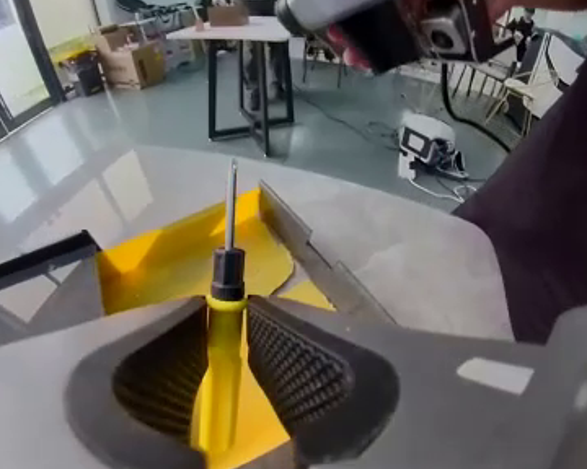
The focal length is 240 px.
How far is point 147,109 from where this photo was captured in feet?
6.152

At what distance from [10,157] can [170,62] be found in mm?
2420

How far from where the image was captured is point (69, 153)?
1.384 meters

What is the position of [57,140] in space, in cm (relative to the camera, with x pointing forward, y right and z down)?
(145.7, -212.7, -77.1)

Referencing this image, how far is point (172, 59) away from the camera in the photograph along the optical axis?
254.3cm

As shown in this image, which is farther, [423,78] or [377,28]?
[423,78]

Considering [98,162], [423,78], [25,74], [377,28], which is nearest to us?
[377,28]

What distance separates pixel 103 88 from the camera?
84.65 inches

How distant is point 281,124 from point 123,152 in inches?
61.98

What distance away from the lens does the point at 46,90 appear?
162.2 cm

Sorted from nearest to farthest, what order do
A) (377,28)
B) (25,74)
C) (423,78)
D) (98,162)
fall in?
(377,28) → (98,162) → (25,74) → (423,78)

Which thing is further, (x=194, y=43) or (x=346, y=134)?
(x=194, y=43)

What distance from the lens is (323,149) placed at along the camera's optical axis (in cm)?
160.4

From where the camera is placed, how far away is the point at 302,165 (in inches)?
58.83

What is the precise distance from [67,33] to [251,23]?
2.780 metres

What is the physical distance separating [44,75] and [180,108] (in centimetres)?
195.5

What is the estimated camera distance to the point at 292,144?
63.69 inches

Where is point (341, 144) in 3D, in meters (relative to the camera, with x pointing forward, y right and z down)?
(1.658, 0.353, -0.610)

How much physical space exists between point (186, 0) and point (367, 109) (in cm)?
382.0

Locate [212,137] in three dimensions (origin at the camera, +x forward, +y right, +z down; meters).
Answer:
(1.622, -0.574, -0.704)

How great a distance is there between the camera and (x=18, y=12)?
2.606 feet

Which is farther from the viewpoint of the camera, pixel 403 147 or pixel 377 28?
pixel 403 147

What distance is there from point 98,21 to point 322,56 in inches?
125.66
